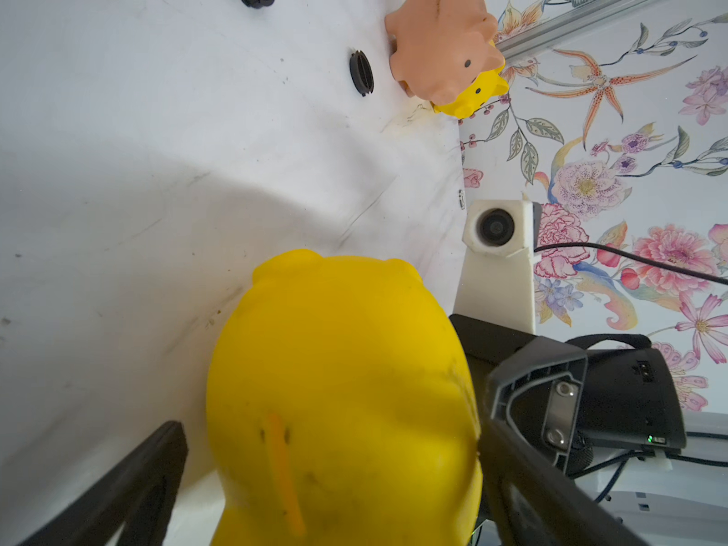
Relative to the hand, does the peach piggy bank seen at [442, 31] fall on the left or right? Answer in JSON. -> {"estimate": "right"}
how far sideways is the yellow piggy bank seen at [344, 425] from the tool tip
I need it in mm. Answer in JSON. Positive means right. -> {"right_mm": 3}
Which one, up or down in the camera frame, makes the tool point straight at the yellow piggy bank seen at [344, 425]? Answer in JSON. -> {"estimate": "up"}
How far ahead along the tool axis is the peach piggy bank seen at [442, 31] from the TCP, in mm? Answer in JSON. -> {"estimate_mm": 313}
